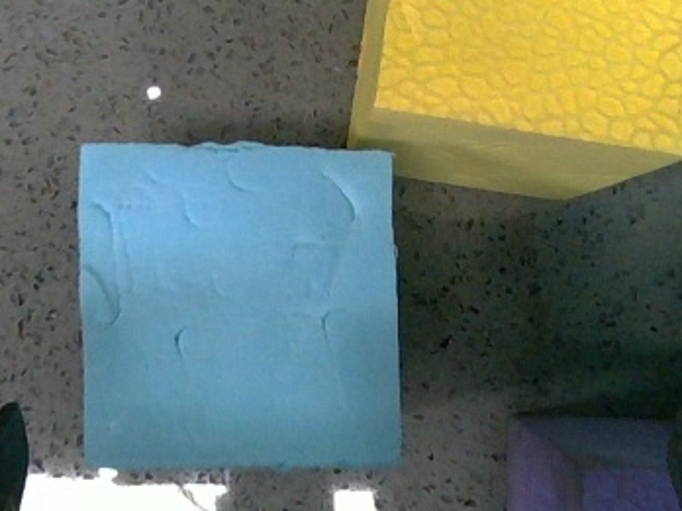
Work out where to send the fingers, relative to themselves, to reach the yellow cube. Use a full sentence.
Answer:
The three-part move needed to put the fingertips on the yellow cube is 0.039 m right, 0.030 m up and 0.063 m forward.
